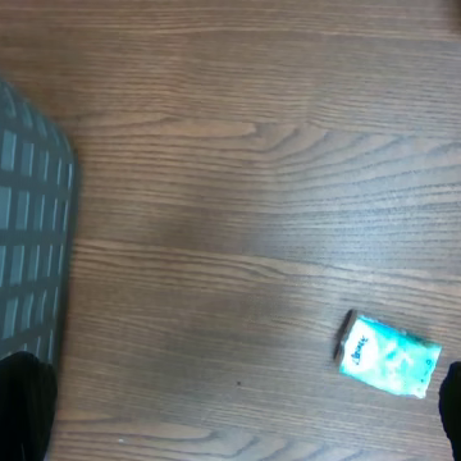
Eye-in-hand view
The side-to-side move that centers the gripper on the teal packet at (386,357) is 11.8 cm right.
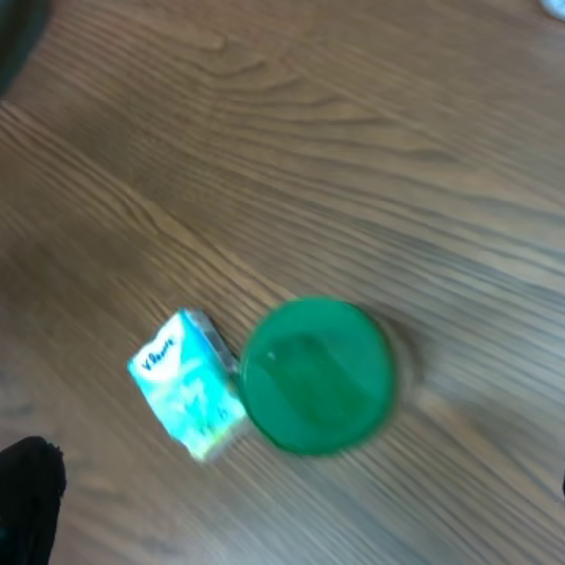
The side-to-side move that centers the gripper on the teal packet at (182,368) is 8.1 cm left.
